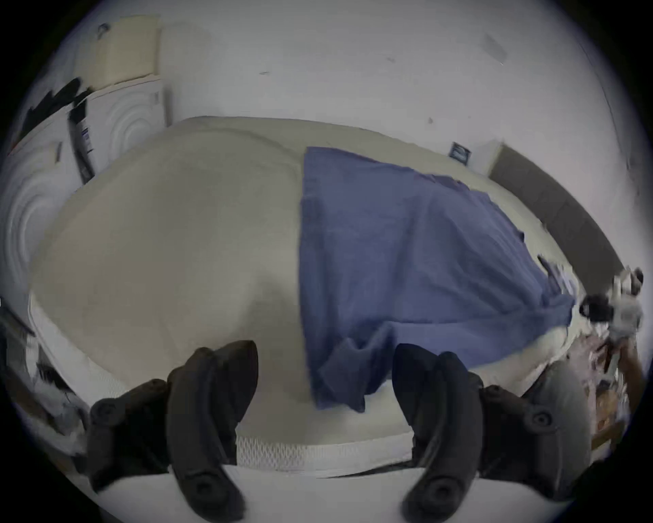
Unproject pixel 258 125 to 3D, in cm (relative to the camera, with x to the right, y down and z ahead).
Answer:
(-24.6, -49.6, 56.0)

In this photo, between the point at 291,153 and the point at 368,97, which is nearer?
the point at 291,153

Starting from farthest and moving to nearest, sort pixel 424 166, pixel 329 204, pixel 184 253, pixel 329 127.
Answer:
pixel 329 127
pixel 424 166
pixel 329 204
pixel 184 253

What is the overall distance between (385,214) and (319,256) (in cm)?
12.6

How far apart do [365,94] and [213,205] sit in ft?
3.416

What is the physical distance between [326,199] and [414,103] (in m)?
1.083

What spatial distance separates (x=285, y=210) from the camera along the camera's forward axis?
0.780ft

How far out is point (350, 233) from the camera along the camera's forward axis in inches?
8.87

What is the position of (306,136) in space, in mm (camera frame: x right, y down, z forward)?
(-59, -367, 483)

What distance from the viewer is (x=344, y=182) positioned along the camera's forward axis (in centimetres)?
29.9

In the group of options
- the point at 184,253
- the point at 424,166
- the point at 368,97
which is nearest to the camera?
the point at 184,253

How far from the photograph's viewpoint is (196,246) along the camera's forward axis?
0.602 ft

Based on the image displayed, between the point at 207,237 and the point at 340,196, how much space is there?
18.9cm

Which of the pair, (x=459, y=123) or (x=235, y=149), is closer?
(x=235, y=149)

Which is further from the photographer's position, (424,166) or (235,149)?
(424,166)

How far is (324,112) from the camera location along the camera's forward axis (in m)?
0.843

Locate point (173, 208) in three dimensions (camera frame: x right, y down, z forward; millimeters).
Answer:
(-219, -77, 214)

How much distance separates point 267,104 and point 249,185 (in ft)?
3.022

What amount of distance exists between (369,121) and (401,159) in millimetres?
637

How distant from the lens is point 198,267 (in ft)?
0.557

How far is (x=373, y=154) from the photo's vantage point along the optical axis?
44.3 cm

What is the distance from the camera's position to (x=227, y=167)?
30.0cm

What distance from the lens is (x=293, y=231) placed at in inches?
8.55
